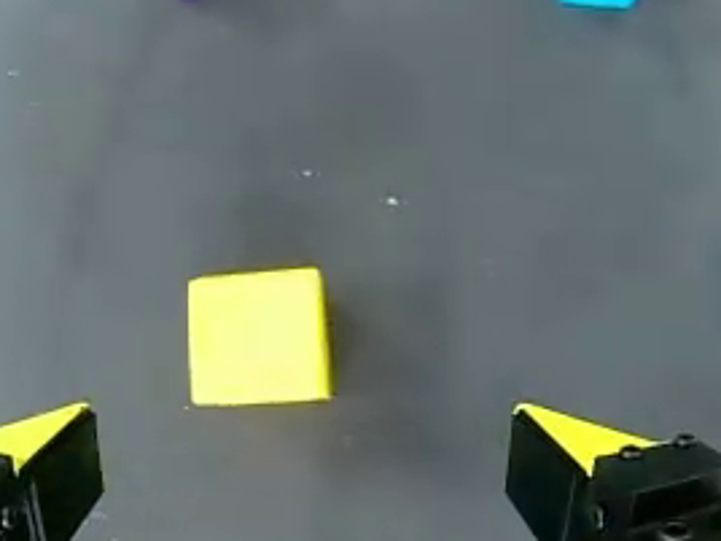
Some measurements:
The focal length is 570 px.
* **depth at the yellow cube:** 5.0 inches.
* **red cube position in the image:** Red cube not visible.
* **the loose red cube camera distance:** No loose red cube visible.
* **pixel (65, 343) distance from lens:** 6.2 inches.
